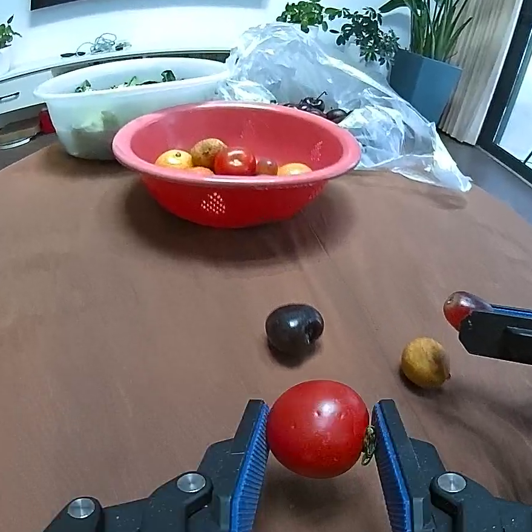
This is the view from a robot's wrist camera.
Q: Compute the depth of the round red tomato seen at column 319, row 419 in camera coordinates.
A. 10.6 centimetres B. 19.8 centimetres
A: A
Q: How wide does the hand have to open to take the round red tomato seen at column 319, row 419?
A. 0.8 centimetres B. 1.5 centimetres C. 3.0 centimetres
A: C
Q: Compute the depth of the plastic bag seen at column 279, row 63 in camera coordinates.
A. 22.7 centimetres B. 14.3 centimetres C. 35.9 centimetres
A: C
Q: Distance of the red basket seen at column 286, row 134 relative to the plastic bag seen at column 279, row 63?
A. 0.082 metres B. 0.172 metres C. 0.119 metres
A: C
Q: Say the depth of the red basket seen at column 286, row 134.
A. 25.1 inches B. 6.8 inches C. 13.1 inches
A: C
